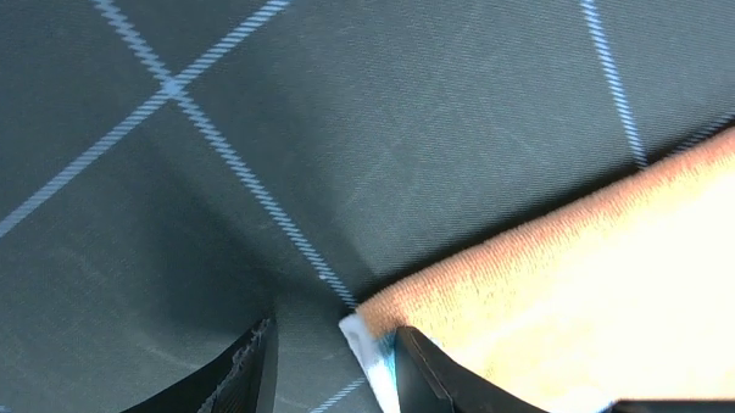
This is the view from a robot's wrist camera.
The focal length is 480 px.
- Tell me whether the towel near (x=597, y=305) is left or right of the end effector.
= right
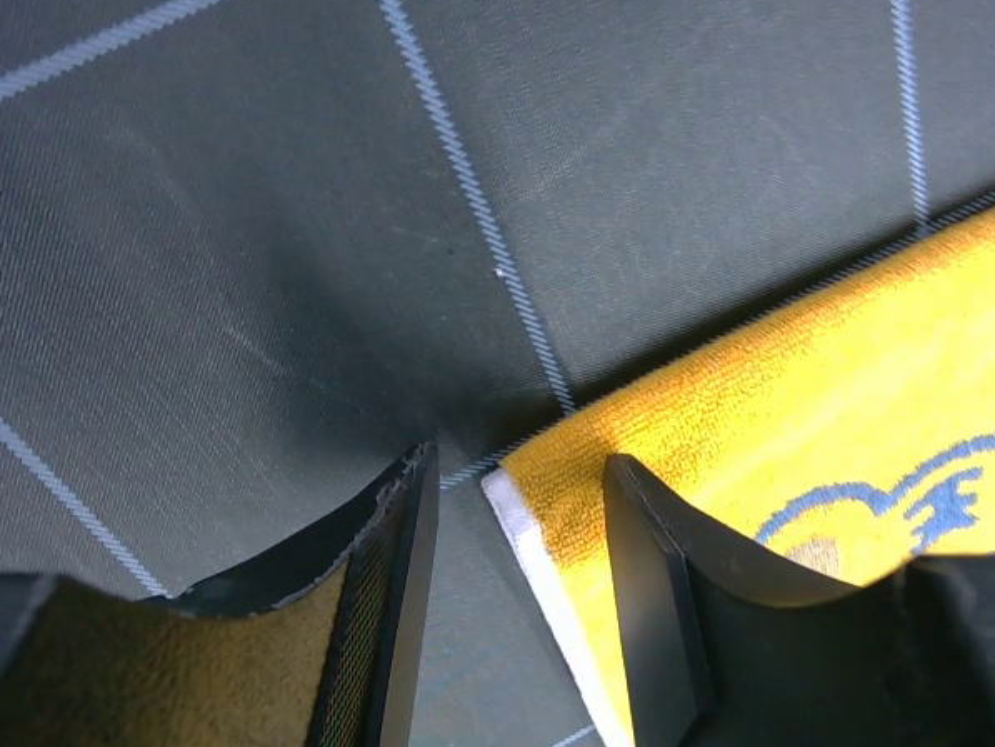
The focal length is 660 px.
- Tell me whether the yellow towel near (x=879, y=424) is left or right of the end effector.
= right
